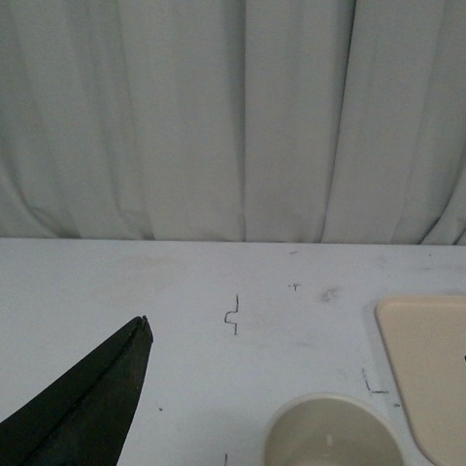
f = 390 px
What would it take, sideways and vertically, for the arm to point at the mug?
right 4.6 centimetres; down 21.3 centimetres
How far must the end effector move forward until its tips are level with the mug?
10.8 centimetres
